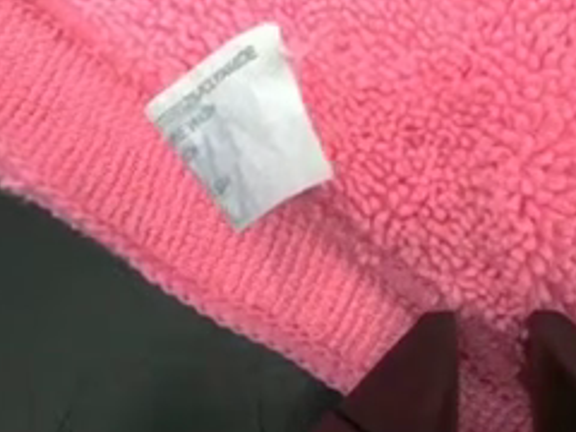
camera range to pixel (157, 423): 121 millimetres.
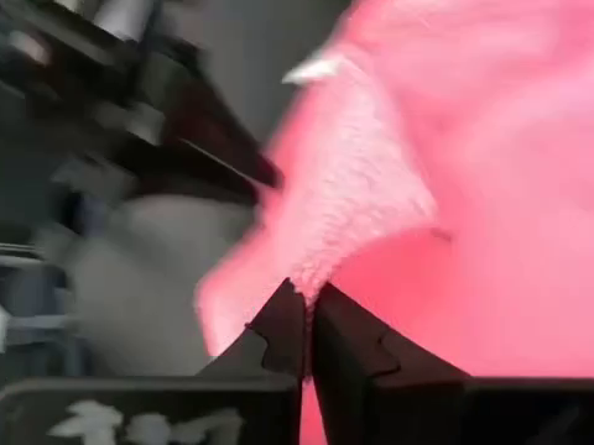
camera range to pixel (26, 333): 1065 millimetres.
